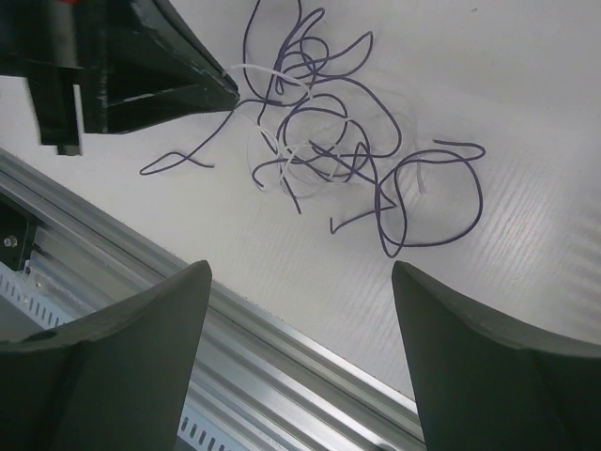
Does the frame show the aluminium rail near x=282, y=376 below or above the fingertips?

In the frame, the aluminium rail near x=282, y=376 is below the fingertips.

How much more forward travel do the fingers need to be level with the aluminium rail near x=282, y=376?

Estimated 0.8 inches.

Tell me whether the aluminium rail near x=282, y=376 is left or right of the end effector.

My answer: left.

